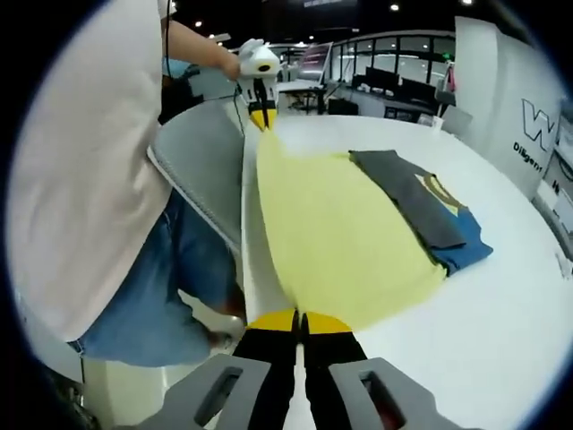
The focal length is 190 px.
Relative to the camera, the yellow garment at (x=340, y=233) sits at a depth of 0.254m.
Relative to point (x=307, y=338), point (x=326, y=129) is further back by 0.498m.
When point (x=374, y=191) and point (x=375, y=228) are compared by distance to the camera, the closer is point (x=375, y=228).
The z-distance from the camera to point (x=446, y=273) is 0.190m.
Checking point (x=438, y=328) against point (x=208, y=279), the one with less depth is point (x=438, y=328).
